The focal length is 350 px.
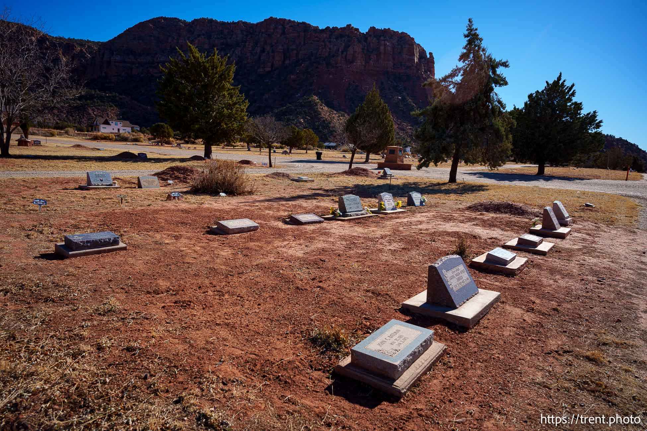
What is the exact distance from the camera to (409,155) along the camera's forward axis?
63.8 meters

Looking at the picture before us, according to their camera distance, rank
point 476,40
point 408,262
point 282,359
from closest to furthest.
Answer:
point 282,359 → point 408,262 → point 476,40

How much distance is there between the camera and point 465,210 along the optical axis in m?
13.1

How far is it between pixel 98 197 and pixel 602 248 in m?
14.6

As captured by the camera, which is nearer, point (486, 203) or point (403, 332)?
point (403, 332)

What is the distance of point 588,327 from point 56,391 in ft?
18.3

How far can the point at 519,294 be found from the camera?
17.5ft

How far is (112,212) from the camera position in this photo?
31.7 feet

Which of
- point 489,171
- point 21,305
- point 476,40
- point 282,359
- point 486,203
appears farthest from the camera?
point 489,171

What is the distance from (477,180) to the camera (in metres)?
26.1

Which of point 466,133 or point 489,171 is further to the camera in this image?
point 489,171

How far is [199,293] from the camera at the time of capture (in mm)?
4902

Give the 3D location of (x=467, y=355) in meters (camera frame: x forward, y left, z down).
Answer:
(3.65, -1.50, 1.46)

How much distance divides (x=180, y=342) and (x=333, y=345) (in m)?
1.58

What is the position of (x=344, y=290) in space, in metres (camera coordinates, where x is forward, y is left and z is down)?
(5.21, -0.32, 1.12)

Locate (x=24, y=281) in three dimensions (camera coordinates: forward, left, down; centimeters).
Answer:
(471, 402, 89)

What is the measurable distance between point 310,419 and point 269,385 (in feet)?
1.75

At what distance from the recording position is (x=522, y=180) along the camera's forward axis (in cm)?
2752

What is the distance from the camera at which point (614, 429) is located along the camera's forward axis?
2.71 m

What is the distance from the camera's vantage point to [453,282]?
460cm

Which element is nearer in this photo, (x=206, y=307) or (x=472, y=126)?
(x=206, y=307)

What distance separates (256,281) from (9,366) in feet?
9.92

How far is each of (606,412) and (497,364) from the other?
860mm
